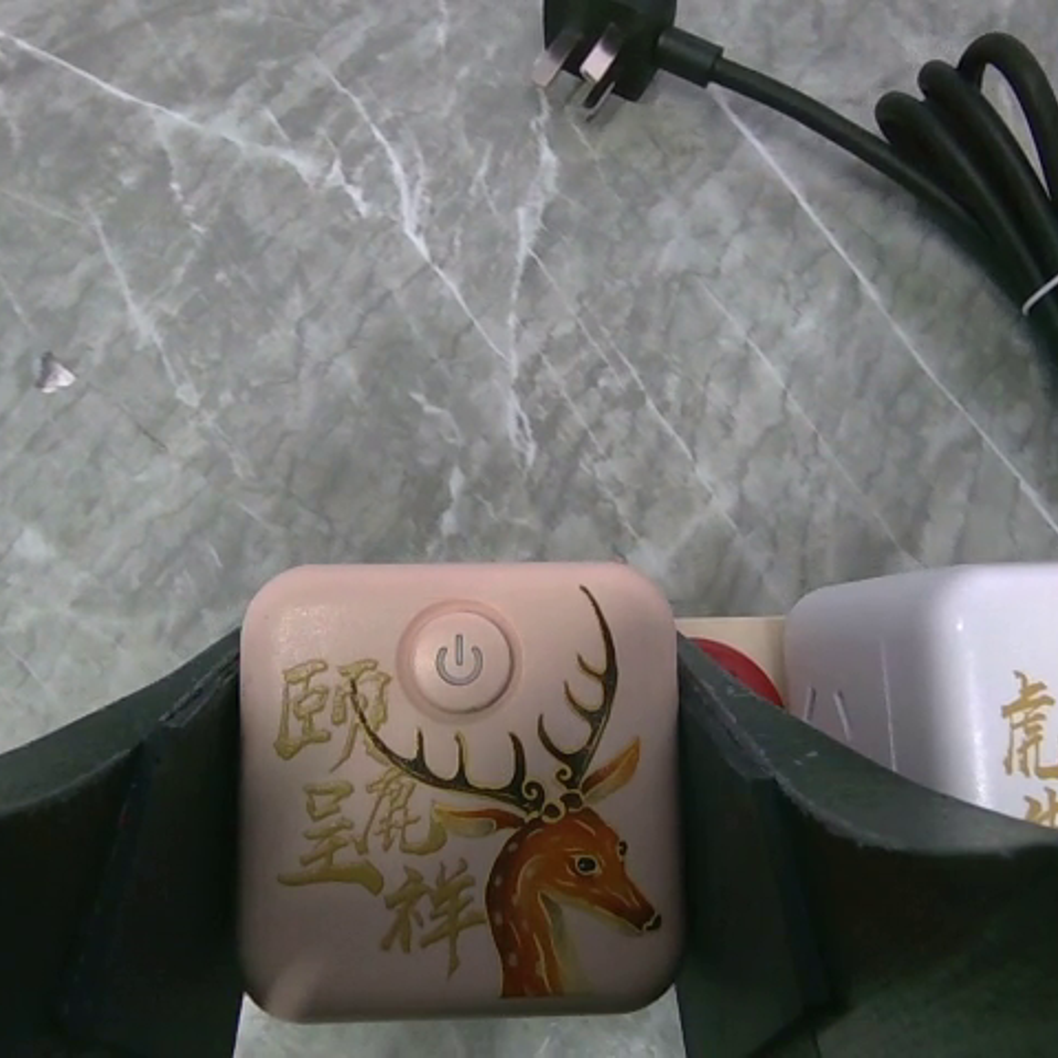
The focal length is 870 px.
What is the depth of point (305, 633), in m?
0.110
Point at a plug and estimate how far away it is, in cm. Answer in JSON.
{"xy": [613, 45], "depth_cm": 25.1}
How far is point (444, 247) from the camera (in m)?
0.244
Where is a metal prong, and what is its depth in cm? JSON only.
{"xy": [549, 65], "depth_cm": 26.3}
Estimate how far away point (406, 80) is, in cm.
26.4
